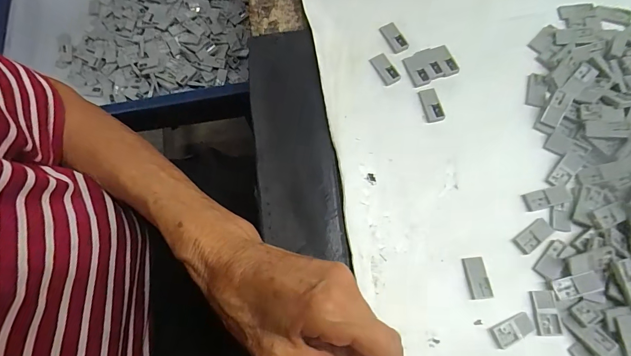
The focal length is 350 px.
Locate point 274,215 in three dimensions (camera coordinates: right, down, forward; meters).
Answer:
(-0.029, 0.026, 0.245)

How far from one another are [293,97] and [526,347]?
23.6 centimetres

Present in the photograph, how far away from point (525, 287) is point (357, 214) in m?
0.125

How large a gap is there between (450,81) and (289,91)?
133 millimetres

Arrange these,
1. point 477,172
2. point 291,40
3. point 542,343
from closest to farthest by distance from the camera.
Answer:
1. point 542,343
2. point 477,172
3. point 291,40

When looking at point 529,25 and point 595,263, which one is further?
point 529,25

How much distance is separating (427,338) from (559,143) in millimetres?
179

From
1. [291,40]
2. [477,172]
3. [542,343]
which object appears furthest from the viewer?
[291,40]

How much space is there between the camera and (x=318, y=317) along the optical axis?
6.28 inches

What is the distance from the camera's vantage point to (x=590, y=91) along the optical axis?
0.891ft

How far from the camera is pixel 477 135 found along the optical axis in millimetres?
277

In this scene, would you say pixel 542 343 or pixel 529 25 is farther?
pixel 529 25

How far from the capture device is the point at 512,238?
0.825 ft

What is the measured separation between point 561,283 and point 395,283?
0.111 metres

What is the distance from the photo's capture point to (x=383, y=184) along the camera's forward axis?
26.5 centimetres

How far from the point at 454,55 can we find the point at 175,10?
0.399 meters

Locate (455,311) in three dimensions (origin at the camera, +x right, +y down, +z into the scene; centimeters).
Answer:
(9.4, 8.9, 23.4)

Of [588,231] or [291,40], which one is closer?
[588,231]

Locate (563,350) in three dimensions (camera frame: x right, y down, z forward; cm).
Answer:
(16.3, 11.3, 22.9)

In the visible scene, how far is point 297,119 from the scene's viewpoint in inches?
10.45

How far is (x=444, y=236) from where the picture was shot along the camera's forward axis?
25.4 centimetres

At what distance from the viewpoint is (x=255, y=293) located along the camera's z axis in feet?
0.576

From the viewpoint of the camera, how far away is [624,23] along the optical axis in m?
0.302
